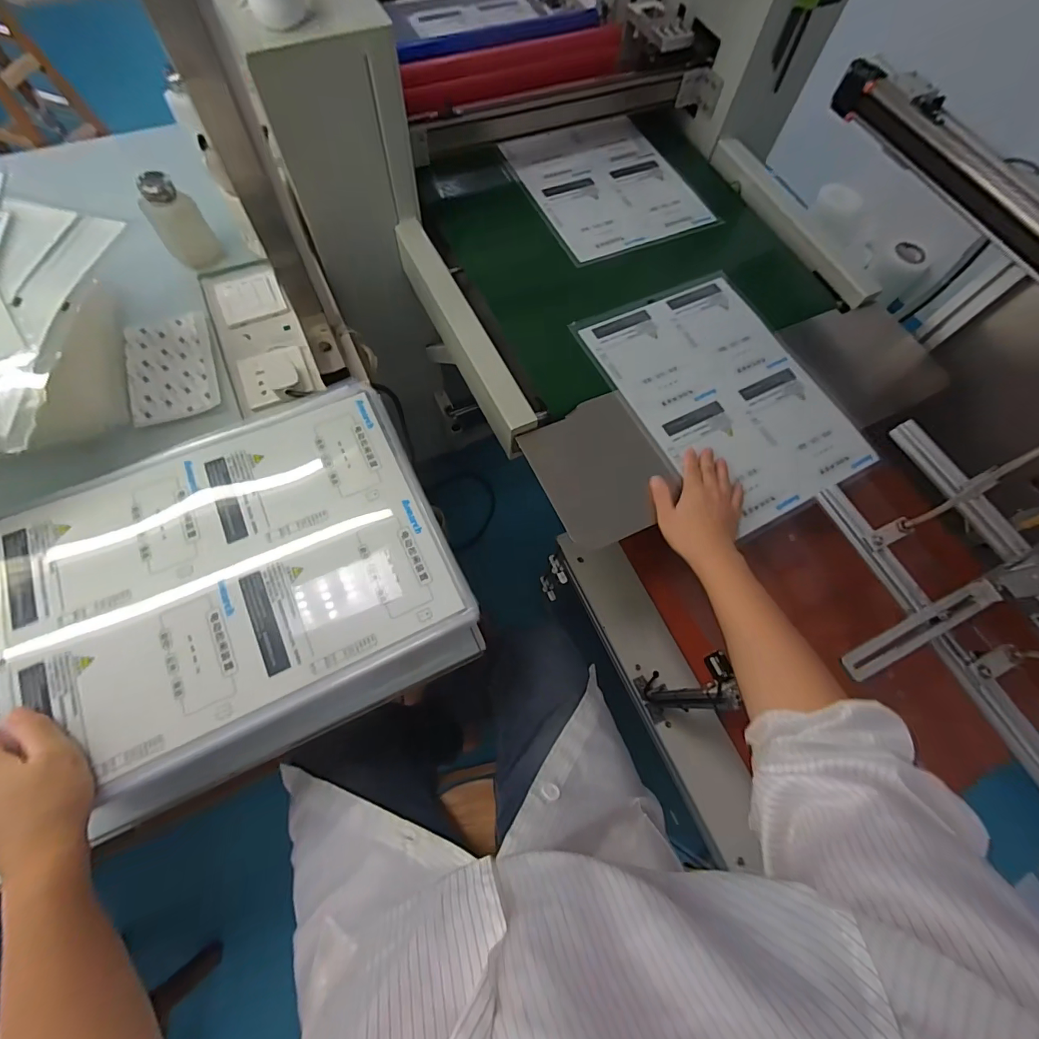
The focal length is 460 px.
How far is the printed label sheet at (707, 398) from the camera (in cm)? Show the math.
Edges: (638, 306), (808, 502)
True size ≈ 37.1 cm
Size in the image = √((808 - 638)² + (502 - 306)²) = 259 px
Distance = focal length · true size / size in the image = 460 · 37.1 / 259 = 65.9 cm
